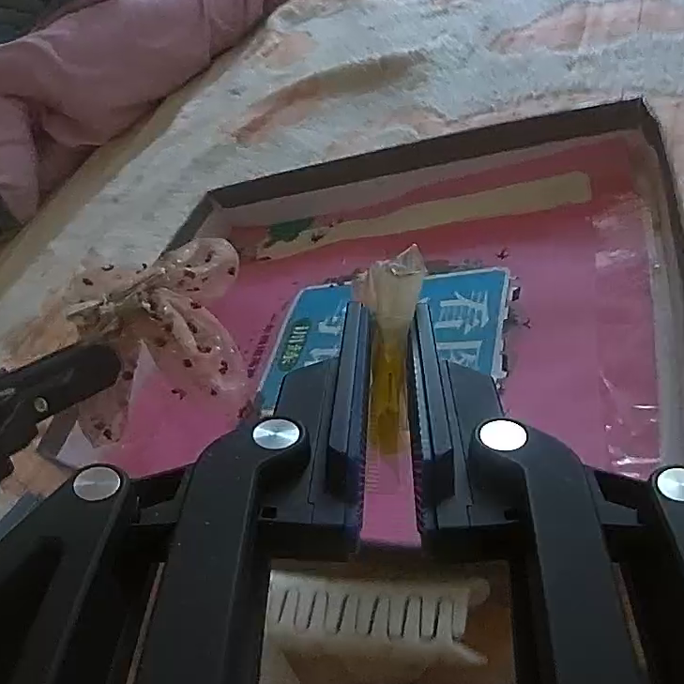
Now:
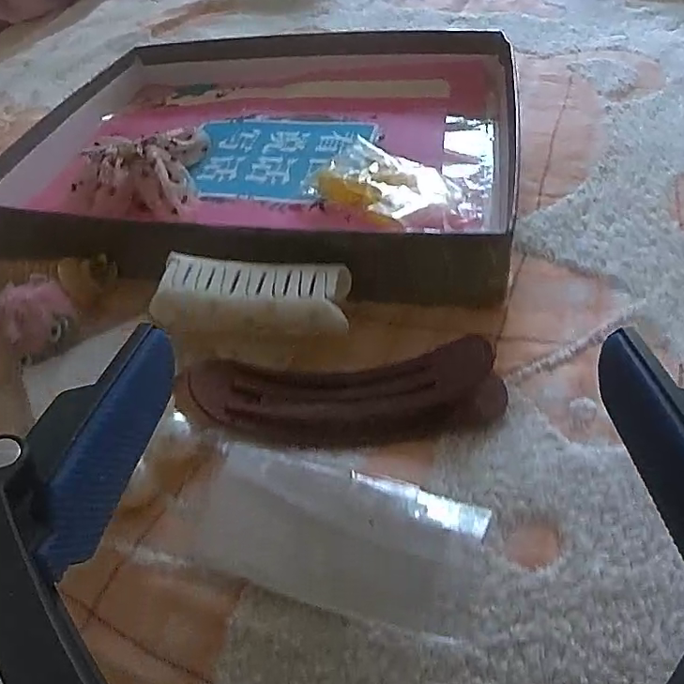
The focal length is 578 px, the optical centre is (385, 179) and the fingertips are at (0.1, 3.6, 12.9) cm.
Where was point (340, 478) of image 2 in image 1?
out of view
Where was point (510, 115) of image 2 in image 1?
[676, 229]
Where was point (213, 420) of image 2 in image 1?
out of view
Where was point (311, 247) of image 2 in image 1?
[433, 554]
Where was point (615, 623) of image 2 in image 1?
out of view
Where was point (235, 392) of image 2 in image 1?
out of view
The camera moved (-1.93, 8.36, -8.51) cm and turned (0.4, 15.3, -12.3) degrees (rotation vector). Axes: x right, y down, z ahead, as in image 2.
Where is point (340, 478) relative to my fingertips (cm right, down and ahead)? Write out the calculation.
In image 1: out of view, so can't triangulate
Depth by eye ≈ 14.5 cm
Right of the camera ≈ -1.3 cm
Down from the camera ≈ 8.3 cm
Offset = (right, down, depth) - fingertips = (-1.3, 8.3, 14.5) - (0.1, 3.6, 12.9) = (-1.4, 4.7, 1.6) cm
Would closing now pinch that exact spot? no
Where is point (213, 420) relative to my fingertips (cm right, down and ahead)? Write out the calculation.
In image 1: out of view, so can't triangulate
Depth by eye ≈ 17.7 cm
Right of the camera ≈ -5.8 cm
Down from the camera ≈ 8.1 cm
Offset = (right, down, depth) - fingertips = (-5.8, 8.1, 17.7) - (0.1, 3.6, 12.9) = (-5.9, 4.5, 4.8) cm
Would closing now pinch that exact spot? no
